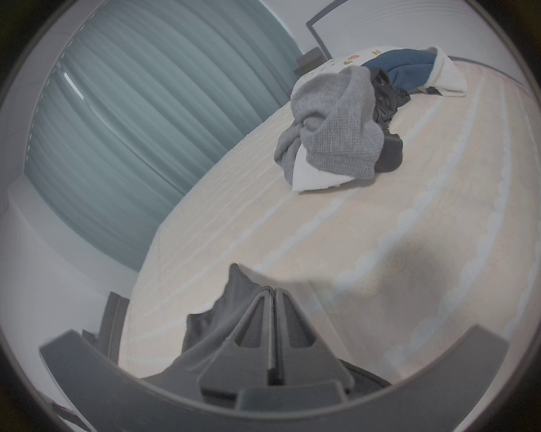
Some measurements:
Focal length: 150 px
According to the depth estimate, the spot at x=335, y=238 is 14.7 centimeters from the camera.
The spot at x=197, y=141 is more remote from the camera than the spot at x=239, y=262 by 90.0 centimeters.
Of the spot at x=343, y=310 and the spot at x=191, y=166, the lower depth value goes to the spot at x=343, y=310.
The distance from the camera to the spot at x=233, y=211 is 33.3 centimeters.
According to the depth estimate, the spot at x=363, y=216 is 14.0 centimeters from the camera.
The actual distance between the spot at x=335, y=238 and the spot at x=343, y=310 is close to 7.2 centimeters.
